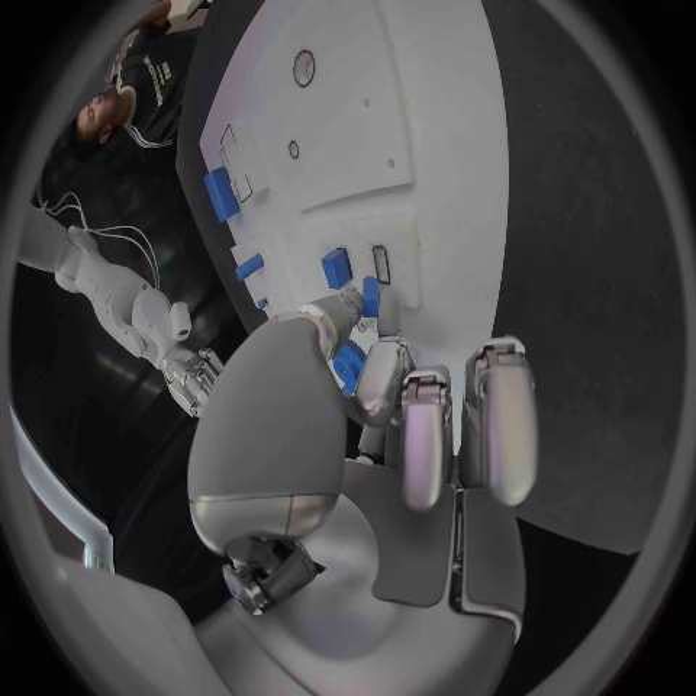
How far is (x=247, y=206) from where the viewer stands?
0.704 feet

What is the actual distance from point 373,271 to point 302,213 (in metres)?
0.09

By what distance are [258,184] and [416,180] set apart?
0.16m

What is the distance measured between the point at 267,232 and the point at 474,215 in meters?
0.22

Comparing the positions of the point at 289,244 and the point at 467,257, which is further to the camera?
the point at 289,244

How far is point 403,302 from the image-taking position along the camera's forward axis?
13.7 centimetres

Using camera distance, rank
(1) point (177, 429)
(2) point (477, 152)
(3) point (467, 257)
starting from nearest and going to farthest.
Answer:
(2) point (477, 152) < (3) point (467, 257) < (1) point (177, 429)

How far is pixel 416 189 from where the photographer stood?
93mm

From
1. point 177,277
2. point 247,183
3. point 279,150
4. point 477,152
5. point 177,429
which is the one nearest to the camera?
point 477,152

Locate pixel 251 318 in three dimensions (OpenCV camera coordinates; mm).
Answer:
(-261, -65, 481)

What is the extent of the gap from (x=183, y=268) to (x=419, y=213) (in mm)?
1016

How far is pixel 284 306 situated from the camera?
10.67 inches

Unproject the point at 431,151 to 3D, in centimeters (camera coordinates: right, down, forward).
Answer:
(4.1, -8.0, 7.6)

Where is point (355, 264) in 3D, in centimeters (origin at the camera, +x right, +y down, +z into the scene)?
(0.4, -5.2, 14.7)

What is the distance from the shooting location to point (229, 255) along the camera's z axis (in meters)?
0.36

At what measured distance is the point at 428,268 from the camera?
117 millimetres

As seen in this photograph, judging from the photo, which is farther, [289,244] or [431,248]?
[289,244]

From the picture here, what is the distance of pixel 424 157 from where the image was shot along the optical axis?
8.0cm

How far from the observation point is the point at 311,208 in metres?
0.15

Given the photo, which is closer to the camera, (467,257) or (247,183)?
(467,257)

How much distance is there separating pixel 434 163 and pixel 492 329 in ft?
0.28

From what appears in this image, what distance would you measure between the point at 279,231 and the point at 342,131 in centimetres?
13.2

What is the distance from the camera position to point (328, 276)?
14.7 centimetres
